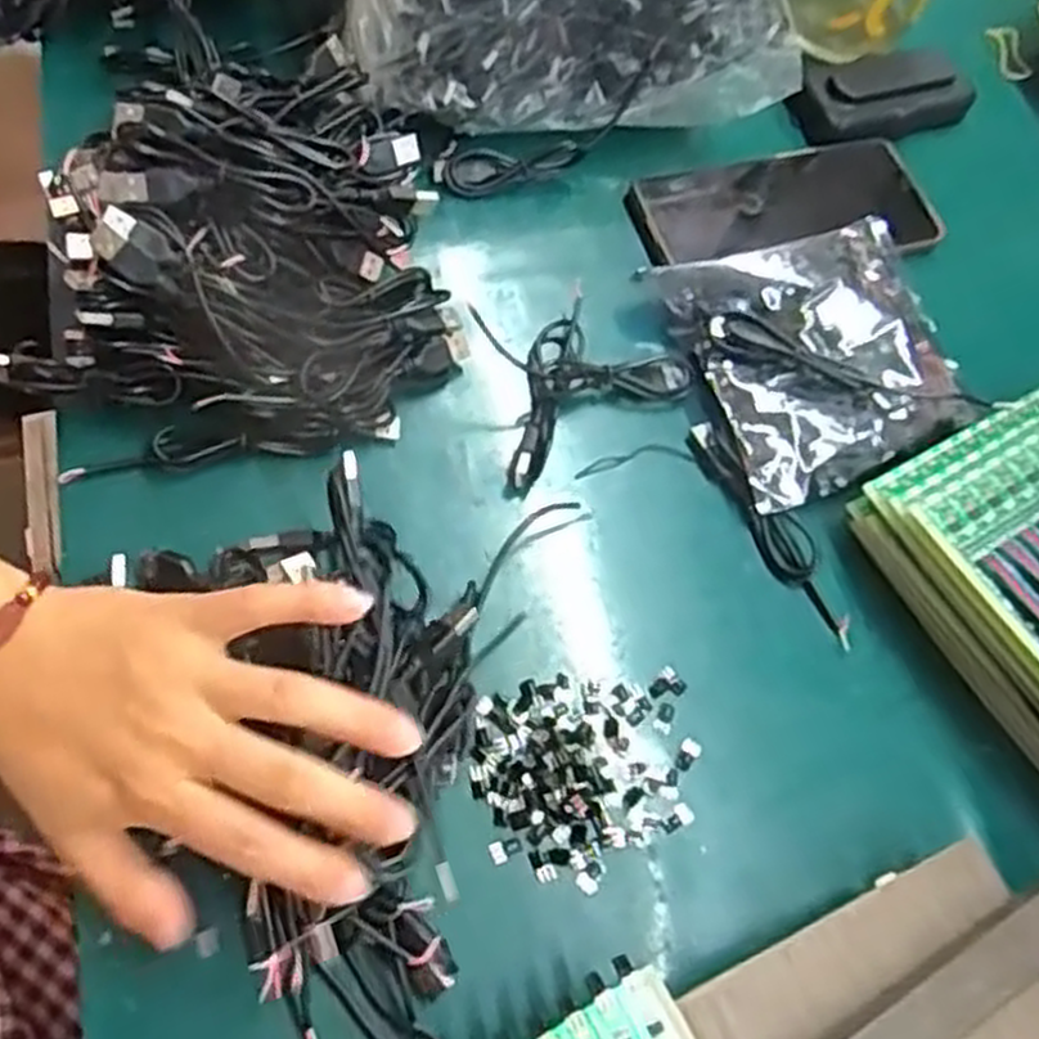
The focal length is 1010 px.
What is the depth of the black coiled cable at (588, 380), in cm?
49.4
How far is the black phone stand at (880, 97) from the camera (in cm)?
59.9
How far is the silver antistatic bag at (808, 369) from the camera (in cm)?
49.8
